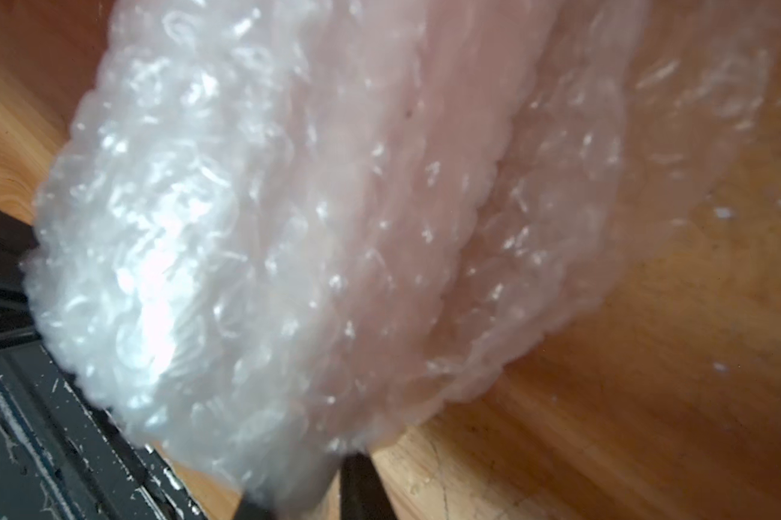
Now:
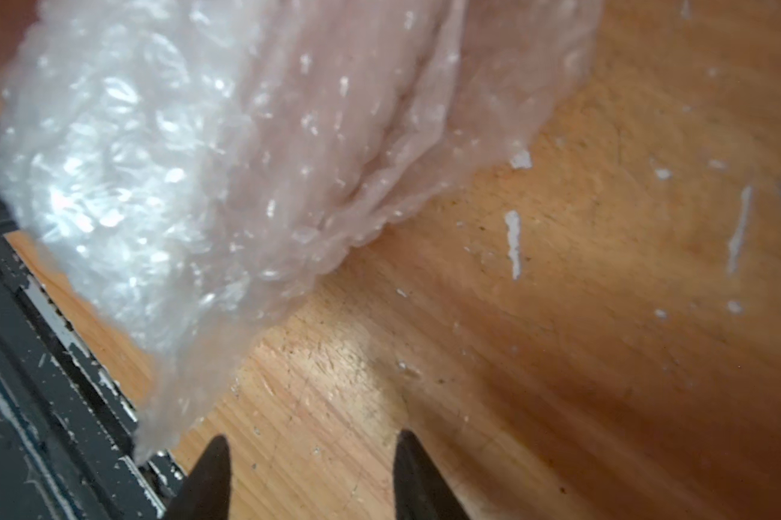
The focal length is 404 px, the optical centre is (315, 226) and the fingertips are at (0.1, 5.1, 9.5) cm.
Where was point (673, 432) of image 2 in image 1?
[735, 497]
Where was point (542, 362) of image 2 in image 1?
[586, 416]
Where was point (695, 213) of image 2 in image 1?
[761, 258]
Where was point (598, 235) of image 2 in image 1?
[648, 278]
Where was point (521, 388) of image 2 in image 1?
[562, 440]
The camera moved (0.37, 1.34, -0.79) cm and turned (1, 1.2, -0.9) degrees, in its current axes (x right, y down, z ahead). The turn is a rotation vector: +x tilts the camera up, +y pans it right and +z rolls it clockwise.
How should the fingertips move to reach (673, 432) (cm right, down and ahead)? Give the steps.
Same point in image 1: (735, 497)
Lens distortion: small
With the camera's turn undone = (735, 497) rotated by (-1, -1.2, 0.9) degrees = (718, 508)
Shift in y = 508 − 432 = 76 px
Pixels from centre = 508 − 226 = 282 px
Depth = (focal length × move down − pixels from centre × move ahead) / shift = (404 × 1.34 − 282 × (-0.79)) / 76 = (541.36 − (-222.78)) / 76 = 764.14 / 76 = 10.1 cm
Right of the camera ≈ 9.0 cm
Down from the camera ≈ 4.8 cm
Offset = (right, down, depth) − fingertips = (9.0, 4.8, 10.1) − (0.1, 5.1, 9.5) = (8.9, -0.3, 0.6) cm
Between the fingers? no
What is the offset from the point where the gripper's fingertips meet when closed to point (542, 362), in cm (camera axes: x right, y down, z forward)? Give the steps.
Same point in image 1: (586, 416)
Lens distortion: small
With the camera's turn undone = (586, 416) rotated by (-1, -1.2, 0.9) degrees = (573, 426)
Shift in y = 426 − 362 = 64 px
Pixels from centre = 426 − 226 = 200 px
Depth = (focal length × move down − pixels from centre × move ahead) / shift = (404 × 1.34 − 200 × (-0.79)) / 64 = (541.36 − (-158)) / 64 = 699.36 / 64 = 10.9 cm
Right of the camera ≈ 6.1 cm
Down from the camera ≈ 3.4 cm
Offset = (right, down, depth) − fingertips = (6.1, 3.4, 10.9) − (0.1, 5.1, 9.5) = (6.0, -1.7, 1.4) cm
Between the fingers? no
